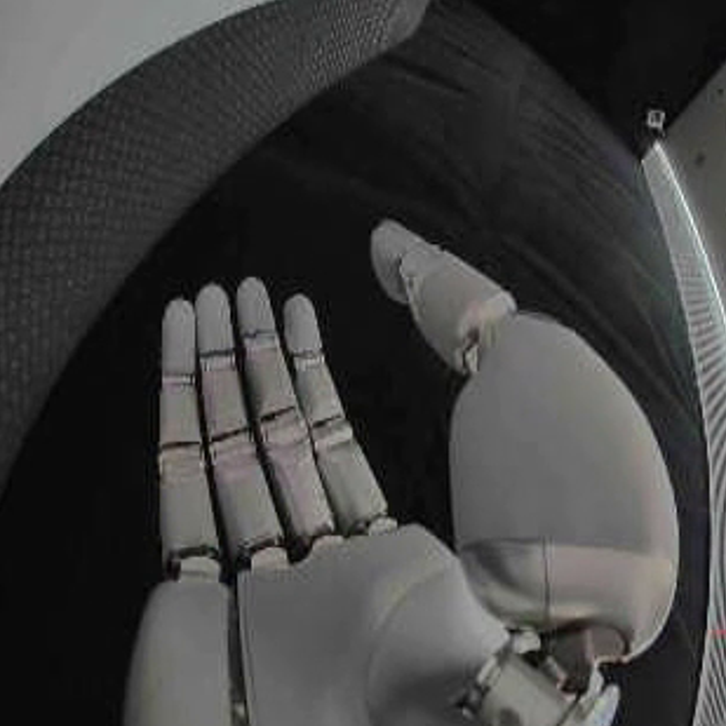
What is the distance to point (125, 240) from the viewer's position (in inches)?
8.02

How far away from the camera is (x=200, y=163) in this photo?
246mm

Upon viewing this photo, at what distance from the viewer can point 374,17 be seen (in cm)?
37.8

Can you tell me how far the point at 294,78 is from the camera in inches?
12.10

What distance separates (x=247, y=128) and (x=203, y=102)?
0.277ft

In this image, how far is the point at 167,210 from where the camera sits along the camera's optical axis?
238mm

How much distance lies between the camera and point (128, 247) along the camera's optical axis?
20.9cm

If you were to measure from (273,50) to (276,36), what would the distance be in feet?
0.042

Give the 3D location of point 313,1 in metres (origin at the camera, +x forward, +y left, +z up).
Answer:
(0.240, 0.059, 0.293)

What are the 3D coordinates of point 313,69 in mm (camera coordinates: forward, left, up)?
(331, 69, 293)

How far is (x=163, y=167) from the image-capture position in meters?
0.205

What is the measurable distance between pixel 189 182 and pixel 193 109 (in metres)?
0.058

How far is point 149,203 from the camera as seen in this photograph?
0.687ft

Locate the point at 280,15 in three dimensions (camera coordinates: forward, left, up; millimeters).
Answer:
(217, 82, 251)

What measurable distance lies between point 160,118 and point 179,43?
45 mm

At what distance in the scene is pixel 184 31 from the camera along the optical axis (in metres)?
0.144
